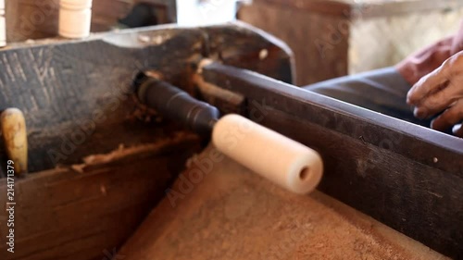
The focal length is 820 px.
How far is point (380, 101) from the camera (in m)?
1.022
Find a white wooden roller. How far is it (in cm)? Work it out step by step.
Location: (269, 154)
Opposite edges: (214, 126), (319, 179)
Span in the image = sqrt((319 - 214)^2 + (179 - 126)^2) = 118 px
Real span: about 12.5 cm
Depth = focal length * real span / span in the image = 820 * 12.5 / 118 = 86.9 cm
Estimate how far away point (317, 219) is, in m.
0.881
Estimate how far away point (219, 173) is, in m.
1.012
